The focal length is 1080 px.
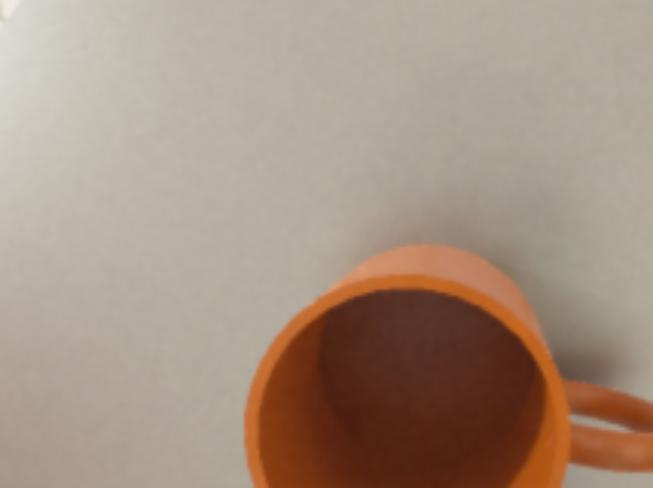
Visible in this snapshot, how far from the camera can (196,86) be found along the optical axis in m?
0.339

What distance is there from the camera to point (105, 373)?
0.349 meters

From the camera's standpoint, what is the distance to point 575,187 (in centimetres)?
32.6

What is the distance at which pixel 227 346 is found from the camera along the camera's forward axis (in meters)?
0.344

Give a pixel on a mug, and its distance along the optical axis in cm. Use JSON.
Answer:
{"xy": [428, 422], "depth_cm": 33.2}
